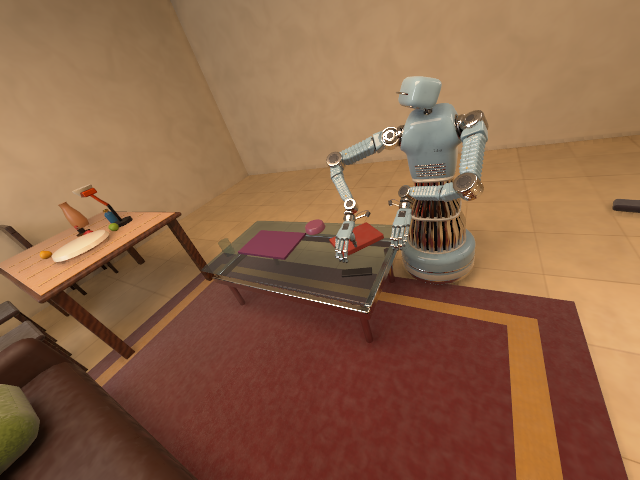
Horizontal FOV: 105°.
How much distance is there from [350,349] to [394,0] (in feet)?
11.730

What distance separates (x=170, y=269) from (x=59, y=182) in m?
1.740

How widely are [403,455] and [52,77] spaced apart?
15.733 feet

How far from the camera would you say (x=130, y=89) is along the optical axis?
351.8 cm

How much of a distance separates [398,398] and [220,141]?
198.72 inches

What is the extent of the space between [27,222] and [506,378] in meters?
4.530

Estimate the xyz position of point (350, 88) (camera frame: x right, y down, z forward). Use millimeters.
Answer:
(426, -2117, 3458)

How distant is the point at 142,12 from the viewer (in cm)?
358.2

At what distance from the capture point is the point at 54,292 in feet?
4.859

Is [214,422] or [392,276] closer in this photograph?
[214,422]

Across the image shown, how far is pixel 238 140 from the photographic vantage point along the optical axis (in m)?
4.969

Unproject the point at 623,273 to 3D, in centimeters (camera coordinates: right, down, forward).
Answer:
(169.7, 18.7, 138.4)

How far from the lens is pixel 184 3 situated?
12.495 feet

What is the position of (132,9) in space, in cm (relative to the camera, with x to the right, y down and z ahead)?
(-263.6, -324.1, 347.9)

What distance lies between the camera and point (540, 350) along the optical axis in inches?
46.17

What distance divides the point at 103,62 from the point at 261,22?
7.083ft

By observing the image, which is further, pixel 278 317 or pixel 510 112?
pixel 510 112

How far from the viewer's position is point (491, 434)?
979mm

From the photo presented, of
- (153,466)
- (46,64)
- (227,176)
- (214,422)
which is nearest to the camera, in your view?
(153,466)

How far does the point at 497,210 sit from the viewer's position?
213.2 centimetres

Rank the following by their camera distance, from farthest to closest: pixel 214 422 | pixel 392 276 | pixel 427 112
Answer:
pixel 392 276
pixel 214 422
pixel 427 112

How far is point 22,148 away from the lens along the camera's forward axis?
8.922 ft

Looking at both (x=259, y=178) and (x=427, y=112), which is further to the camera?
(x=259, y=178)
